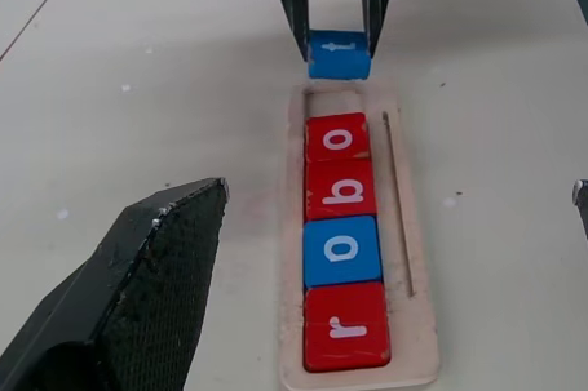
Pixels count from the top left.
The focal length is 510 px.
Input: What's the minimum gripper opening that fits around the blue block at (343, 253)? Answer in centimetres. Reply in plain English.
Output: Roughly 3 cm.
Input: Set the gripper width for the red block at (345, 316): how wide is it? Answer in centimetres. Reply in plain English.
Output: About 3 cm, judging by the image.
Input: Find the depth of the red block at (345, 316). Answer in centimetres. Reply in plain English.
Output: 19 cm.
